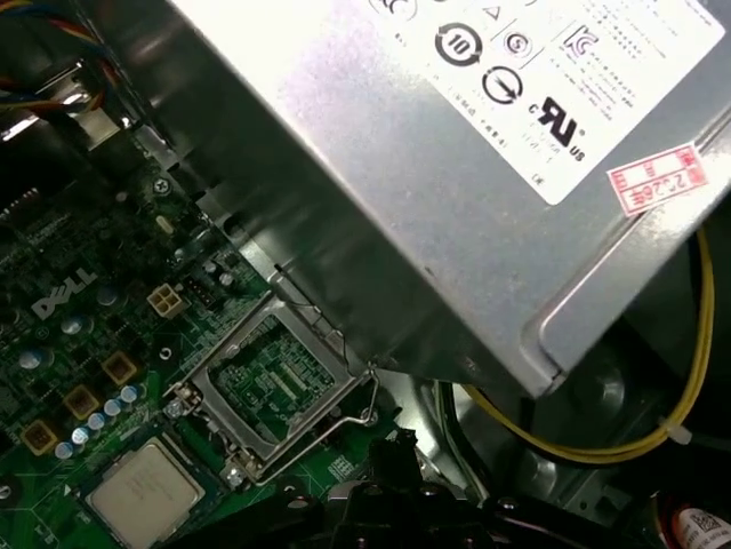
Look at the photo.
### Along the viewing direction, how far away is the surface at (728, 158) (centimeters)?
7 centimeters

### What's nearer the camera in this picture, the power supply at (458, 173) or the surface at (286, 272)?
the power supply at (458, 173)

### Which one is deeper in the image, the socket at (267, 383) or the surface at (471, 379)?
the socket at (267, 383)

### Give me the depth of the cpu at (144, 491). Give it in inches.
7 inches

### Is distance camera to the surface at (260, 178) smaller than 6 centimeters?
no

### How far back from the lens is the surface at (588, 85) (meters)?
0.06 meters

